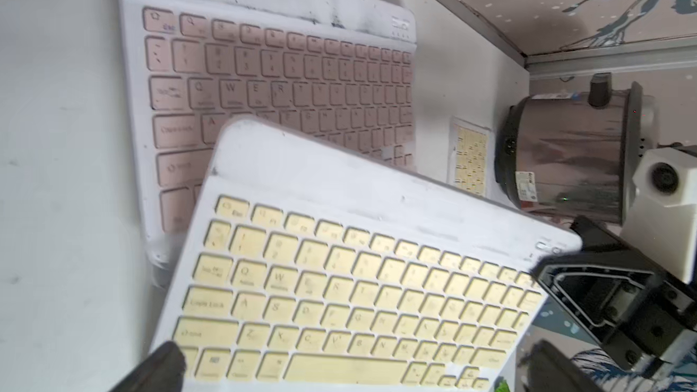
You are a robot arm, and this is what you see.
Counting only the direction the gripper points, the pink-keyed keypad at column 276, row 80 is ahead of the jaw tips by 15.5 cm.
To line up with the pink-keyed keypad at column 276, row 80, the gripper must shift left.
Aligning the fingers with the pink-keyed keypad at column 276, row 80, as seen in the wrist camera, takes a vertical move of 2.6 cm up.
